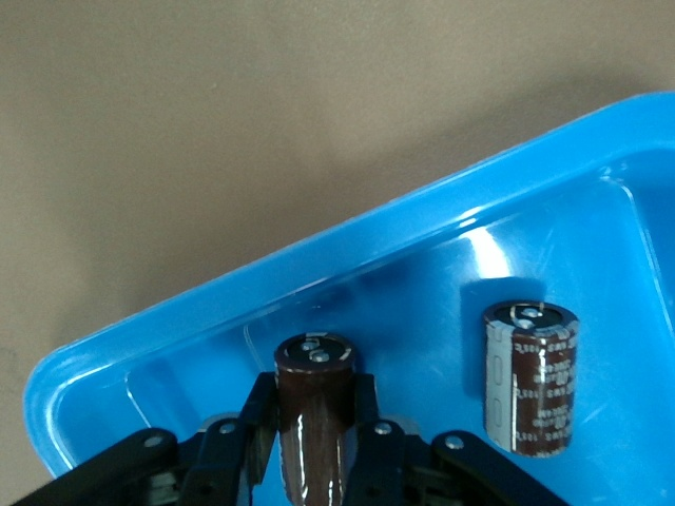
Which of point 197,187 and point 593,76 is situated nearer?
point 593,76

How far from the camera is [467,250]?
147 mm

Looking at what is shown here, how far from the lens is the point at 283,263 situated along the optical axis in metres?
0.12

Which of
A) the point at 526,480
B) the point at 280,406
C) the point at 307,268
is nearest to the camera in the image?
the point at 526,480

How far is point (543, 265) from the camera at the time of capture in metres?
0.15

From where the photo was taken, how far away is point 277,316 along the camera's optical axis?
0.16m

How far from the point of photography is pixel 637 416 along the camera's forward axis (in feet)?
0.52

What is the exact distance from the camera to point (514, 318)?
13.7cm

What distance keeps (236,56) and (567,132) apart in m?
0.11

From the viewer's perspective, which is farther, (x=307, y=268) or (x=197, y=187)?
(x=197, y=187)

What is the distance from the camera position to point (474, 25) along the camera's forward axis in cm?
13.2

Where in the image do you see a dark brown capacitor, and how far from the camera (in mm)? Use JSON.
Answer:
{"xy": [312, 370], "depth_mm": 137}

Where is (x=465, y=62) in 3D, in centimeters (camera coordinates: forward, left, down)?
(13.5, -4.2, -6.5)

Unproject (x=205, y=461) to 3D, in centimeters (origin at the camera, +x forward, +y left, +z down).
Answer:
(9.8, 3.3, 4.9)

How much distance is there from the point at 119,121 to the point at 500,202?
138 millimetres

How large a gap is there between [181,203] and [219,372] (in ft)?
0.23

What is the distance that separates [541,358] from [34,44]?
0.21 metres

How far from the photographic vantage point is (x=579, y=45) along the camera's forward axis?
5.15 inches
